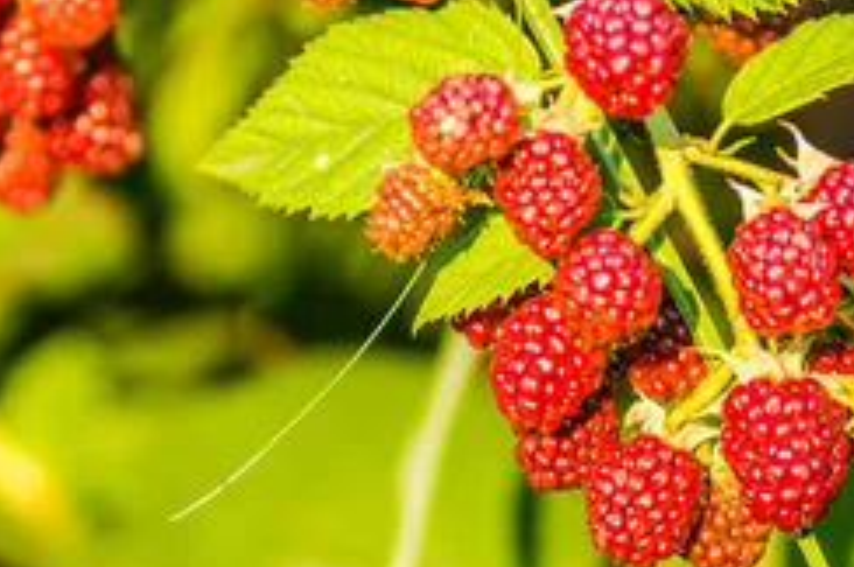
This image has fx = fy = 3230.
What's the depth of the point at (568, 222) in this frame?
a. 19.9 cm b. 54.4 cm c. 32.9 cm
c

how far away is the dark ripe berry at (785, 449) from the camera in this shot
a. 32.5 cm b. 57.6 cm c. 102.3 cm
a

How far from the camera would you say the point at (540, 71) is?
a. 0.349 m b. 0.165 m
a

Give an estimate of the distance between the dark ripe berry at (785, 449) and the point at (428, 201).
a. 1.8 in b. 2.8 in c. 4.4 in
a

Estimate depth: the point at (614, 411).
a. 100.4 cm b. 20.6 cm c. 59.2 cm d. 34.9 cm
d

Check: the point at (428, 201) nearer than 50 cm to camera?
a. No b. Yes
b

